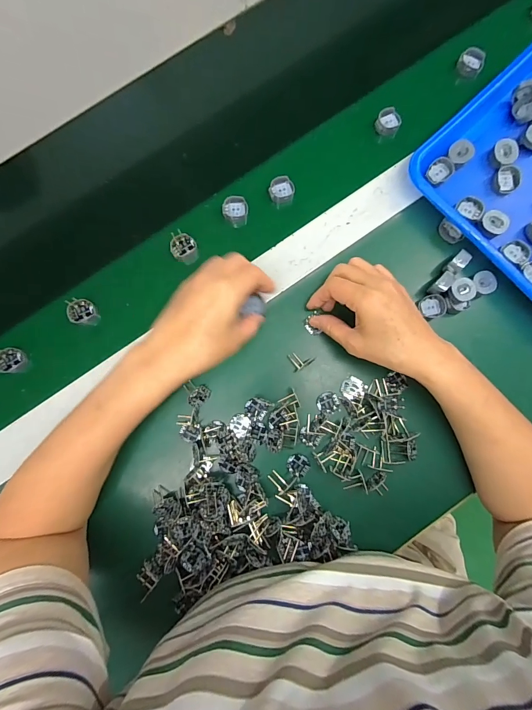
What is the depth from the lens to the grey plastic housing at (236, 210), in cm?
41.4
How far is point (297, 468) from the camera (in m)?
0.362
